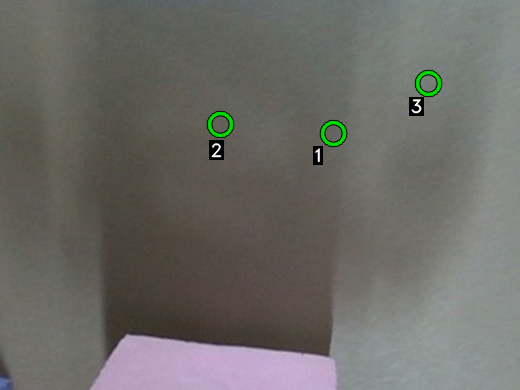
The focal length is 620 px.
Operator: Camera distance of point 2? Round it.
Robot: 7 in
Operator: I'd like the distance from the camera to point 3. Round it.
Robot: 7 in
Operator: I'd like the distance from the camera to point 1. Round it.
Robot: 7 in
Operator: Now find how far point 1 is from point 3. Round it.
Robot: 1 in
